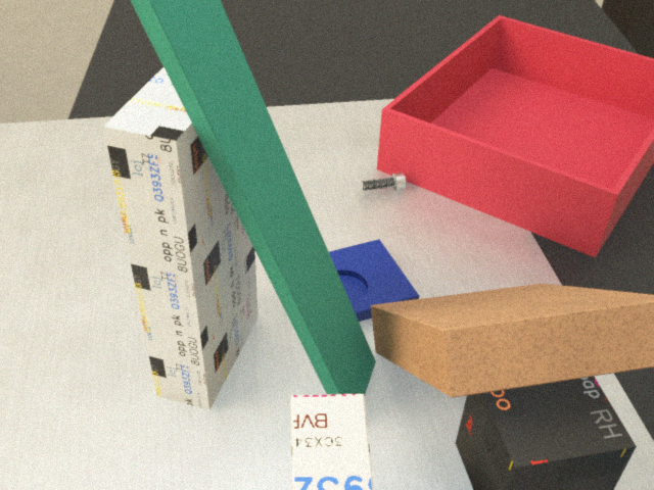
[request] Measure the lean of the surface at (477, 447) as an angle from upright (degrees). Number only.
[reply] 0
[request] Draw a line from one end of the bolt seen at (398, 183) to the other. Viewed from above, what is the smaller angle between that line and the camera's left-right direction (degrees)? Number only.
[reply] 14
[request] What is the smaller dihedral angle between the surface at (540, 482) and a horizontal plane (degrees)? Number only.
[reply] 90
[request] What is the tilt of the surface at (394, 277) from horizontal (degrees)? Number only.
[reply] 0
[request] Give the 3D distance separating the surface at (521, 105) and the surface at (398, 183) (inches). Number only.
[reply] 6.7
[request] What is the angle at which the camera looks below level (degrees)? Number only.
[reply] 41
